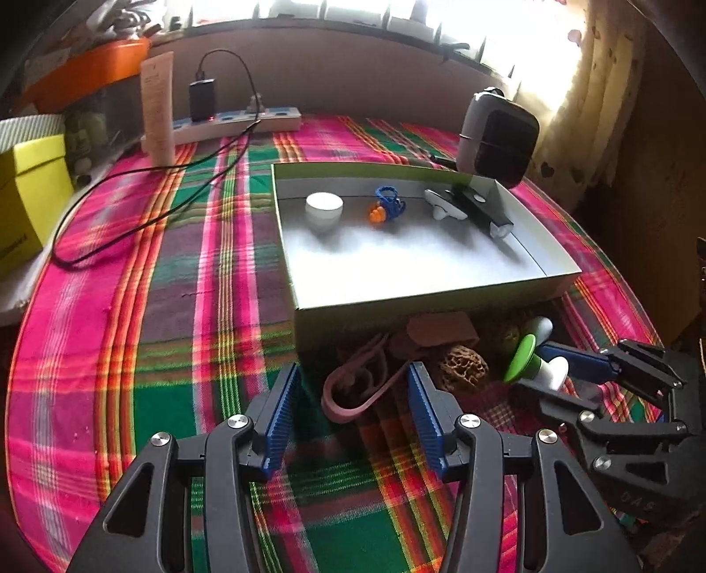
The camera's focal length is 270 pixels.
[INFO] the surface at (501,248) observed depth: 225 mm
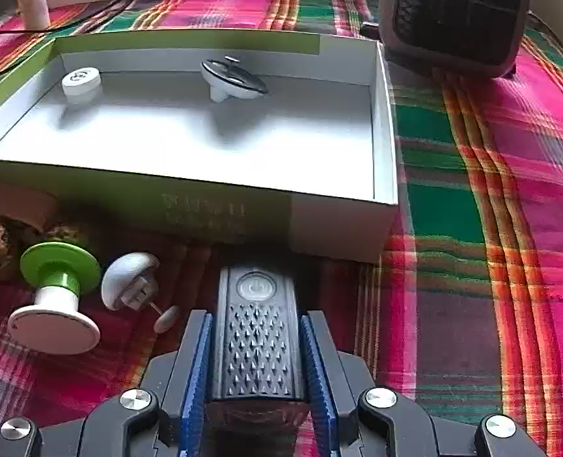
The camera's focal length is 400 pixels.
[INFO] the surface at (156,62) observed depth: 257 mm
